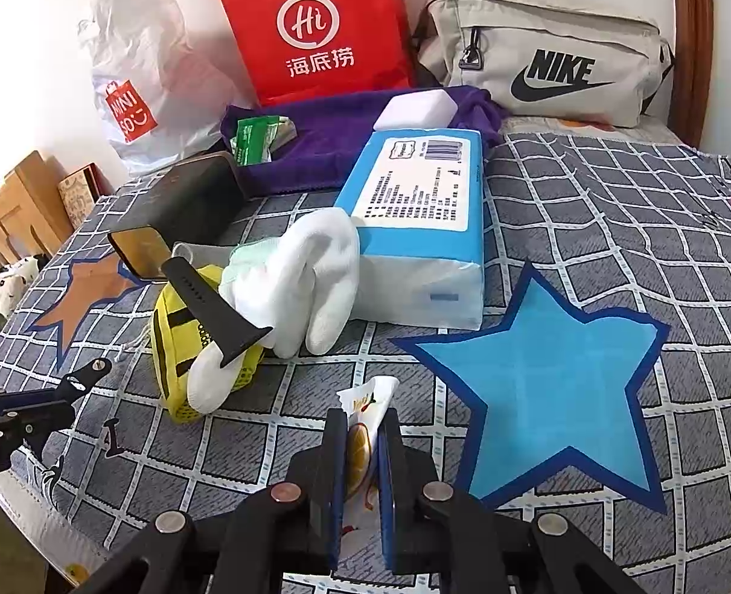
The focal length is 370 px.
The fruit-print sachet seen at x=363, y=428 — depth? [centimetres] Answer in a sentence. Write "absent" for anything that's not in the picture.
The camera is 11.2 centimeters from the fruit-print sachet seen at x=363, y=428.
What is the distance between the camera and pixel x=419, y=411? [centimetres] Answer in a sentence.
Its depth is about 17.6 centimeters.
